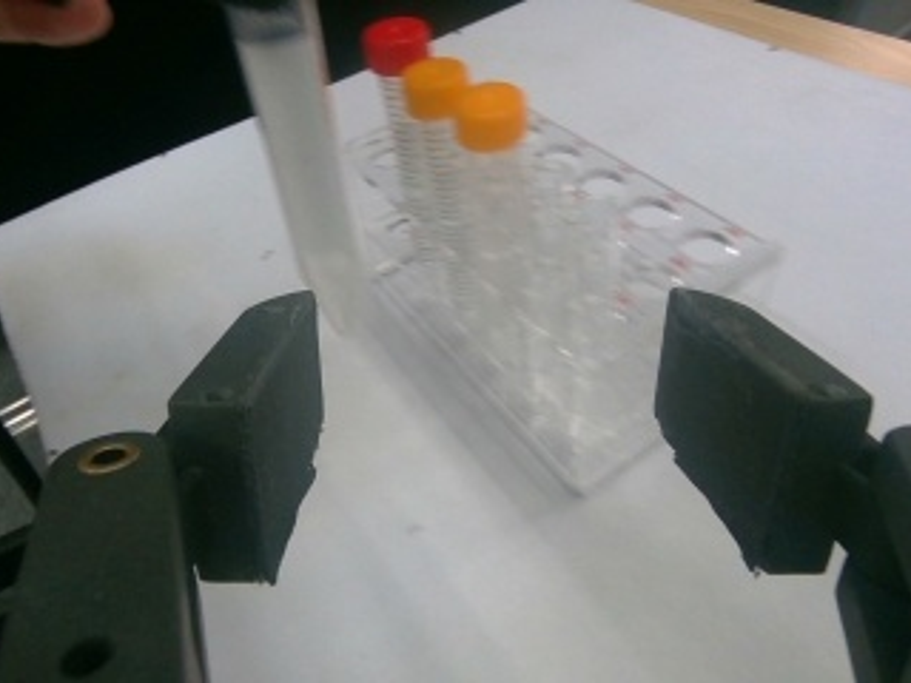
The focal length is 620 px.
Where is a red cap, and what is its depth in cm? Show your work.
Location: (394, 35)
Opposite edges: (365, 46), (428, 46)
Apparent span = 428 - 365 = 63 px
True span ≈ 2.0 cm
Depth = focal length · true span / apparent span = 620 · 2.0 / 63 = 19.7 cm
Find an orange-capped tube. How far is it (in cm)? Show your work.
Location: (431, 78)
Opposite edges: (405, 94), (469, 82)
Apparent span = √((469 - 405)² + (94 - 82)²) = 65 px
True span ≈ 2.0 cm
Depth = focal length · true span / apparent span = 620 · 2.0 / 65 = 19.1 cm
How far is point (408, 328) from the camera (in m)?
0.285
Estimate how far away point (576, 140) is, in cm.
24.6
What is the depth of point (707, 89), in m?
0.392
